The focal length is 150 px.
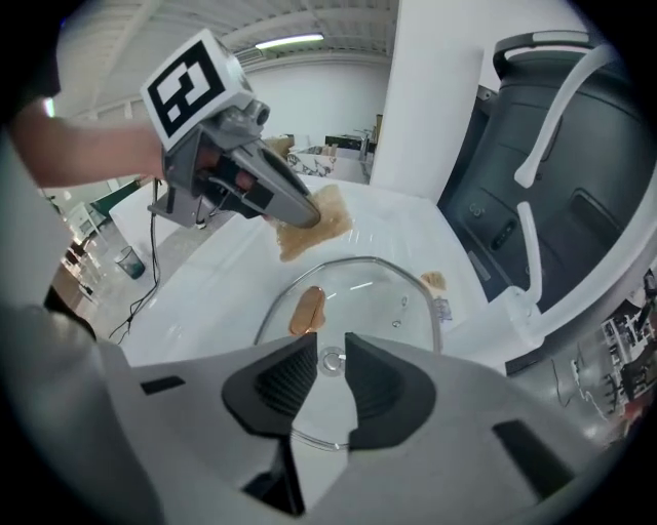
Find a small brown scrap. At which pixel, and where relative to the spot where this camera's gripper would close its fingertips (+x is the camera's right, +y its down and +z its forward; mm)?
(434, 281), offset (183, -10, 127)

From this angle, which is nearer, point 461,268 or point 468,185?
point 461,268

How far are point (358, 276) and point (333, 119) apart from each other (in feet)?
13.413

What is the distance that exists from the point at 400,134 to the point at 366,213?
0.840ft

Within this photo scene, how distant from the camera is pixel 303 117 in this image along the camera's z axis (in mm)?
2918

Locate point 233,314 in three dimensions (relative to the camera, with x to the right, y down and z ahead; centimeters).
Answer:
(-19.7, 11.7, 26.8)

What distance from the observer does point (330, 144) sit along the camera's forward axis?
1.362 meters

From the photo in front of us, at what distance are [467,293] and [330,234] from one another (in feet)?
0.785

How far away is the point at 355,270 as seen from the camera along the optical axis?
0.313 m

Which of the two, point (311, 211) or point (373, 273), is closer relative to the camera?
point (311, 211)

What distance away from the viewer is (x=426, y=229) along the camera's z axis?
0.334 meters

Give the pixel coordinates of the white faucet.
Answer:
[527,241]

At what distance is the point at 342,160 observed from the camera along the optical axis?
2.364 feet

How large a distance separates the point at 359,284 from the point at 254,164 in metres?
0.270

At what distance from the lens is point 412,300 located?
22.4 centimetres

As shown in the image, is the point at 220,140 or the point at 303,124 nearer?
the point at 220,140

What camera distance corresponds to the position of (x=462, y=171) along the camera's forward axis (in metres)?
0.395

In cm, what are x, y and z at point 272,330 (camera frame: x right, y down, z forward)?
(-12.1, 15.3, 28.6)

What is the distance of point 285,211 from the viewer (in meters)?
0.136
